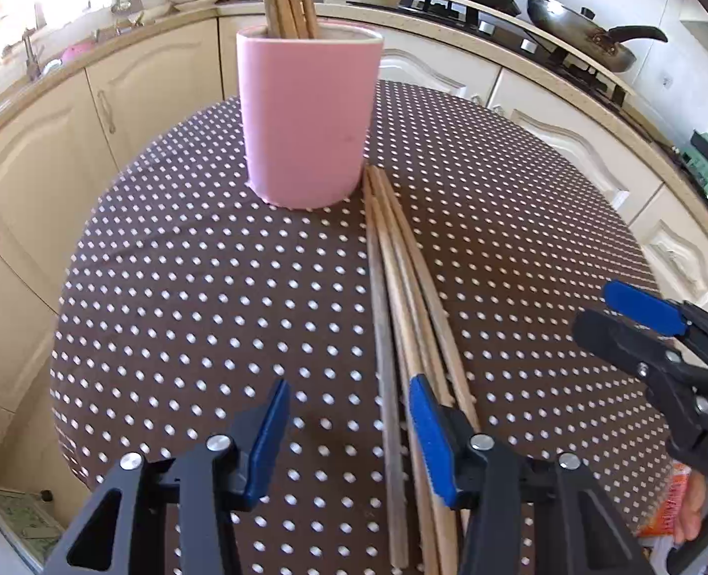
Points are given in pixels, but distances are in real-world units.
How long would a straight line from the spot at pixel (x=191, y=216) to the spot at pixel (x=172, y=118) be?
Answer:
32.1 inches
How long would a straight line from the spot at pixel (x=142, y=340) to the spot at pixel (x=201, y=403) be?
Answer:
1.9 inches
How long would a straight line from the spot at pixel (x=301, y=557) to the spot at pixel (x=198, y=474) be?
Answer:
2.8 inches
